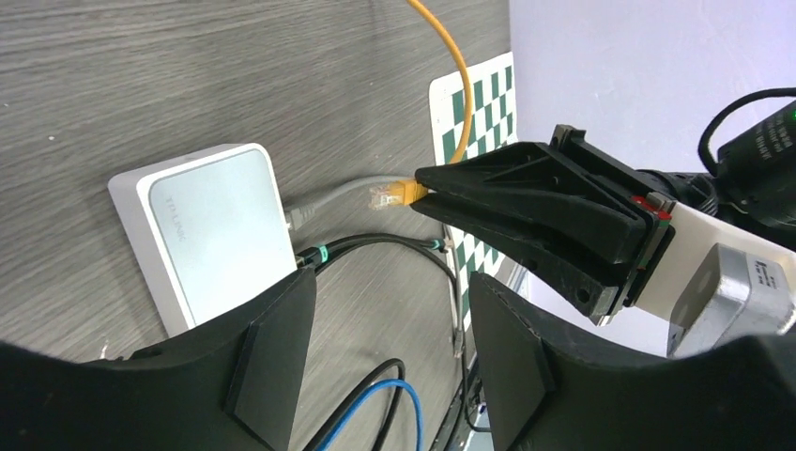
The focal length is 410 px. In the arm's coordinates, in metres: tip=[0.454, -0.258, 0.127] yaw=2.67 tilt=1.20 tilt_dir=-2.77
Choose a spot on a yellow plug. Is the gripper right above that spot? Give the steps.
Yellow plug: pixel (399, 193)
Where the gripper would land: (229, 255)
Error right in the picture ≈ 0.076 m
Error up in the picture ≈ 0.029 m
Picture right, in the arm's axes = (cos(yaw), sin(yaw)) = (cos(2.67), sin(2.67)) = (-0.891, 0.454)
Picture up, in the arm's axes = (-sin(yaw), cos(yaw)) = (-0.454, -0.891)
Move = error right × picture right + error up × picture up = 0.076 × (-0.891, 0.454) + 0.029 × (-0.454, -0.891) = (-0.081, 0.009) m
Target = tip + move = (0.454, -0.258) + (-0.081, 0.009) = (0.373, -0.249) m
Length of the move = √((-0.081)² + 0.009²) = 0.081 m
Lined up (within 0.02 m)? 0.081 ≥ 0.02, so no
